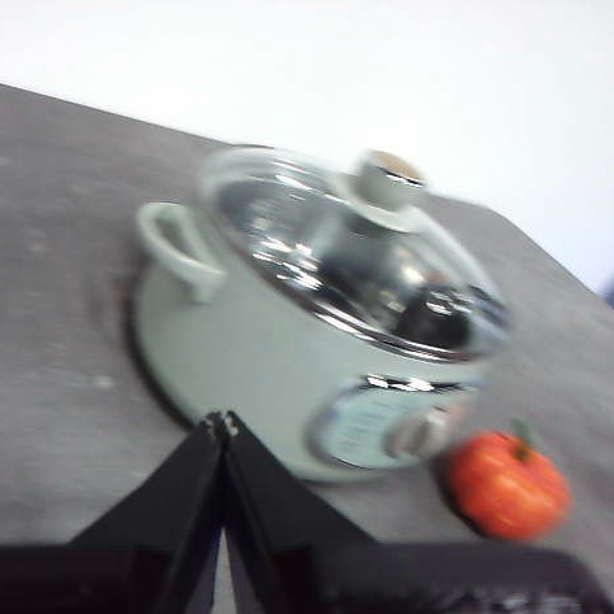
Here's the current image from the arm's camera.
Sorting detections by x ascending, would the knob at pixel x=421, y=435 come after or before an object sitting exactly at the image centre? After
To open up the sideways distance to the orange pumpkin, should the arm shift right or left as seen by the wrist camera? Left
